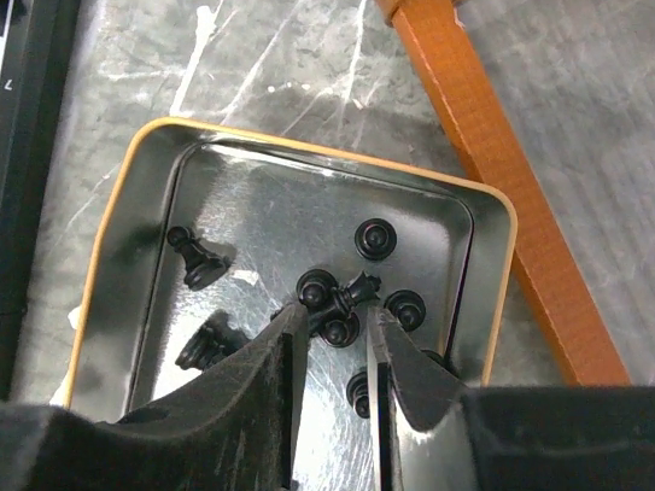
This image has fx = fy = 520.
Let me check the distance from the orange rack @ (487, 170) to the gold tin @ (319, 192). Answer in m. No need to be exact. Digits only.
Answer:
0.06
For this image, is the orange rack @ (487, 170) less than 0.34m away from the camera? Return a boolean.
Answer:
True
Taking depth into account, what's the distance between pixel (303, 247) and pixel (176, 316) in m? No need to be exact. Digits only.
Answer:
0.05
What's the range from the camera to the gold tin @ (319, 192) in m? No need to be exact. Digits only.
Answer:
0.20
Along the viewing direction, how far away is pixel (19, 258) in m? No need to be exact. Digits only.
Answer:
0.20
